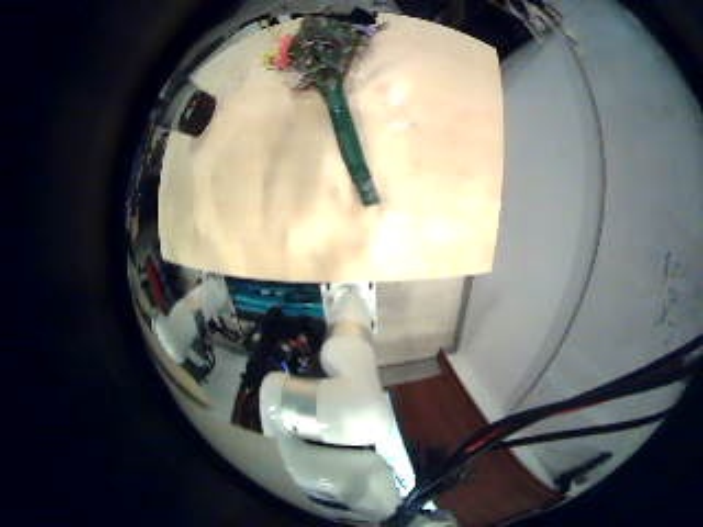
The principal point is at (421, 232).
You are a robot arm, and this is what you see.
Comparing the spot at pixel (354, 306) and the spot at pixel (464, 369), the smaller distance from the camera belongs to the spot at pixel (354, 306).
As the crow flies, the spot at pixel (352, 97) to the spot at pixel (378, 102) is 2.2 inches.
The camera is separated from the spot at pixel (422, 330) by 50.0 inches.
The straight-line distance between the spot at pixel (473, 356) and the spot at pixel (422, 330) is 19.3 inches.
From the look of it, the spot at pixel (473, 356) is 44.7 inches from the camera.
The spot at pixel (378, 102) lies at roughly 11.1 inches from the camera.
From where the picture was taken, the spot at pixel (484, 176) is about 15.4 inches away.
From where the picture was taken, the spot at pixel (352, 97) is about 10.4 inches away.
